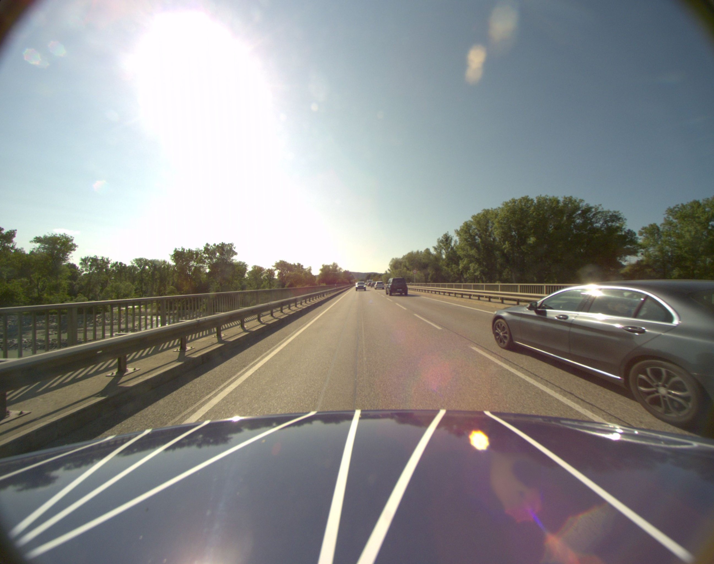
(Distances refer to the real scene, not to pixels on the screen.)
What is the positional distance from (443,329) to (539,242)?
83.0 metres

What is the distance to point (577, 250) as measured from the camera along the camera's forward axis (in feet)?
257

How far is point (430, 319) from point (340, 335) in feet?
14.1

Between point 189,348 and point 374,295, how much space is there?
2306 centimetres

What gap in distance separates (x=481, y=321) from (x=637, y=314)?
6.76 meters

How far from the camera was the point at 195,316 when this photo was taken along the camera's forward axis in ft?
24.2

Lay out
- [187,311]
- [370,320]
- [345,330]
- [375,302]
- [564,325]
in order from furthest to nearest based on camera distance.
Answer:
[375,302]
[370,320]
[345,330]
[187,311]
[564,325]

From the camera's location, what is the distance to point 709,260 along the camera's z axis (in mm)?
78578

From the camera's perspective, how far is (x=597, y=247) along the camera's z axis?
235 feet

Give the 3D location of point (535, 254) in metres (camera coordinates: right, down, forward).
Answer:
(51.71, -8.97, 73.30)

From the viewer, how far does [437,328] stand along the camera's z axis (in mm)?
8442

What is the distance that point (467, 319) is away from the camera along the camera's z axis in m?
9.76

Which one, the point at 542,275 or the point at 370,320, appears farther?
the point at 542,275

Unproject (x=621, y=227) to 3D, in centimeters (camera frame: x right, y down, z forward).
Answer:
(8028, -1730, 7646)

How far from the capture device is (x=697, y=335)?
2.45 metres

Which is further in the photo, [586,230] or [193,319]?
[586,230]

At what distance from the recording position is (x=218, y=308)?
28.1 feet

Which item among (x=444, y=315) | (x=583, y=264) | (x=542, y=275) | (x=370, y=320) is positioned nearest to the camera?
(x=370, y=320)

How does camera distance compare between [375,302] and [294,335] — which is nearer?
[294,335]

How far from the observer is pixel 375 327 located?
350 inches

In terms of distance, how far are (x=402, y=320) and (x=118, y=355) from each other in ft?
27.9

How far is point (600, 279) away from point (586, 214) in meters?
21.5

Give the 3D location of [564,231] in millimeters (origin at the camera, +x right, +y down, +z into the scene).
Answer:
(58922, -15341, 71831)
